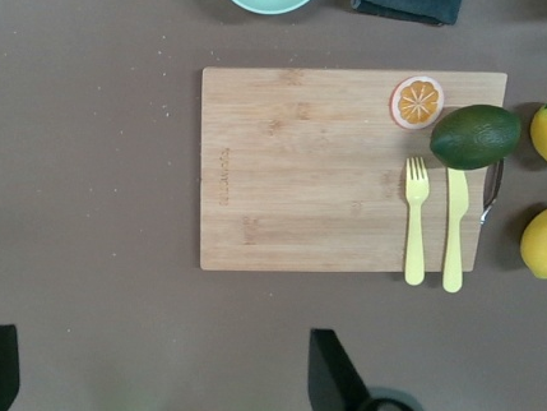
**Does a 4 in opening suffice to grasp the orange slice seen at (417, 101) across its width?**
yes

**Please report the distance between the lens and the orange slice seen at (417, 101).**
It's 20.8 in away.

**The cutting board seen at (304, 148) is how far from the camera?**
About 21.6 in.

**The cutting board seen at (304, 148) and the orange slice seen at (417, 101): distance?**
5.1 in or so.

